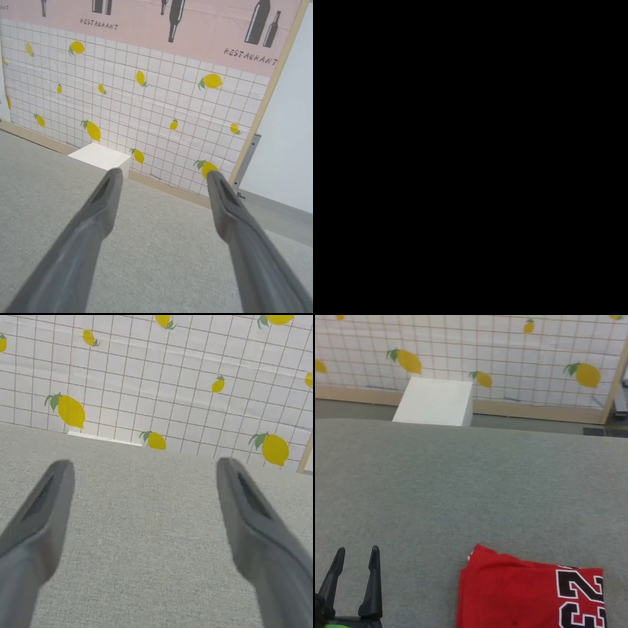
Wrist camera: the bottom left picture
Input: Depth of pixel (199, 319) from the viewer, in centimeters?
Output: About 90.4 cm
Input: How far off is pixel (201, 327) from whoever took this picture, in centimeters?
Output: About 91.3 cm
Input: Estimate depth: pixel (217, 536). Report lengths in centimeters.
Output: About 35.5 cm
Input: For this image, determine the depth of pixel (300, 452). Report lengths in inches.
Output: About 42.2 in
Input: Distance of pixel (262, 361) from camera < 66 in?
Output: Yep
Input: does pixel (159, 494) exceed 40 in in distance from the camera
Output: Nope
